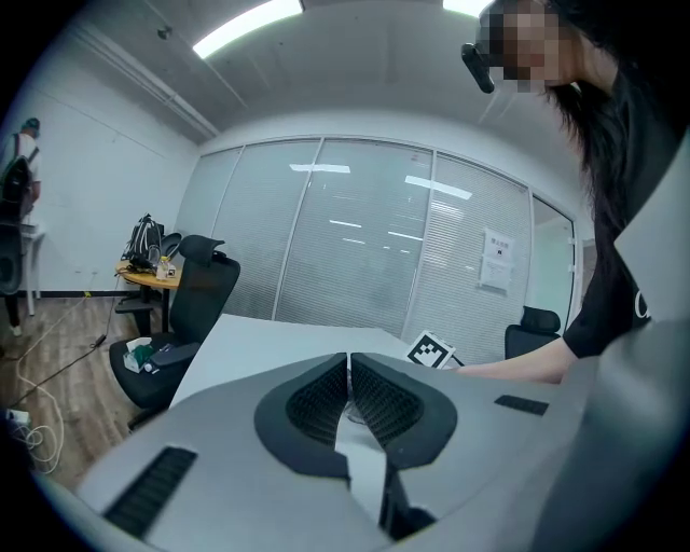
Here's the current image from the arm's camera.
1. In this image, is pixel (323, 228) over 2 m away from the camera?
No.
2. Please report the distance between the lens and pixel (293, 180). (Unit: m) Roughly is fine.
1.3
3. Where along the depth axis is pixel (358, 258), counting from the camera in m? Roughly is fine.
1.2
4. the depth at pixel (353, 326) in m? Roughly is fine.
1.2
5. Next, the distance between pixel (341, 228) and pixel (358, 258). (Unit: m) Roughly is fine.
0.3
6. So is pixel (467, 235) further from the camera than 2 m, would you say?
No.
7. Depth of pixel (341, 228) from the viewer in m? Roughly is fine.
1.3
